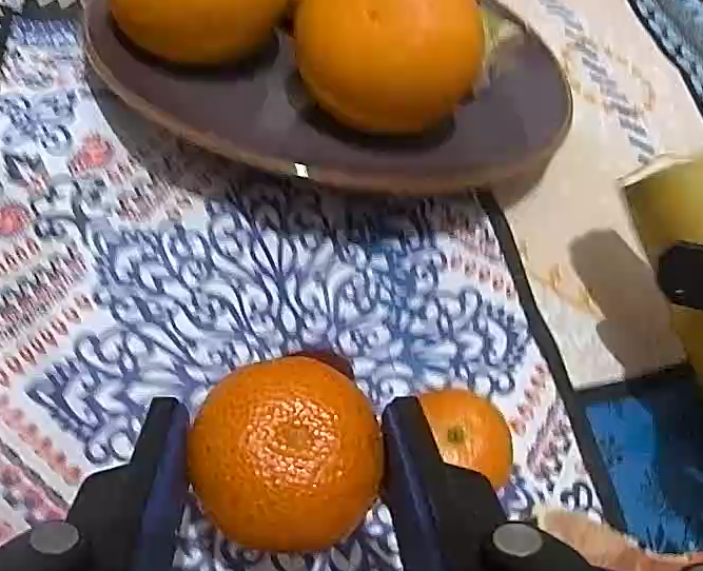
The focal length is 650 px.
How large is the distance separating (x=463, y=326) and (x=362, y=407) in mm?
85

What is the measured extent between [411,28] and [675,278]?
0.356 feet

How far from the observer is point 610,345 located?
0.679 feet

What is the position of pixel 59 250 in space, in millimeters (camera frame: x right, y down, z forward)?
(-85, -10, 177)

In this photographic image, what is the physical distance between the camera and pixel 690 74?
0.319 metres

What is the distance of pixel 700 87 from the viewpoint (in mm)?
315

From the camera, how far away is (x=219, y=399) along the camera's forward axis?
11.4 cm

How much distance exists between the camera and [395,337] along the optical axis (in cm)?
19.1

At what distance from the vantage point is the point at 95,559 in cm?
7.6

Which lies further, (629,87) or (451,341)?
(629,87)

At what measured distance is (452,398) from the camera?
158mm

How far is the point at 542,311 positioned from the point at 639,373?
42mm

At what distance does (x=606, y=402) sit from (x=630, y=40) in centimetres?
22.4

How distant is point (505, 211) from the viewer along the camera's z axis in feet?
0.739

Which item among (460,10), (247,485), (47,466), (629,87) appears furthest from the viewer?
(629,87)

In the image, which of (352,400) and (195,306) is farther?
(195,306)

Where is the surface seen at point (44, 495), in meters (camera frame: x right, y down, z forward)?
(-0.073, 0.052, 0.138)

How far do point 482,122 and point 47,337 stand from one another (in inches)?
6.65

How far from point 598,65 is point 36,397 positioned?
28.8 cm

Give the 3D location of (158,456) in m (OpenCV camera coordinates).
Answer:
(-0.031, 0.028, 0.099)

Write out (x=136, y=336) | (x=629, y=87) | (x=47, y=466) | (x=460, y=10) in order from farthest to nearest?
1. (x=629, y=87)
2. (x=460, y=10)
3. (x=136, y=336)
4. (x=47, y=466)

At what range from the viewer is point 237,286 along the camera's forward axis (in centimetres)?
18.7

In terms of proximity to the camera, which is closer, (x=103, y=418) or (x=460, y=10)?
(x=103, y=418)
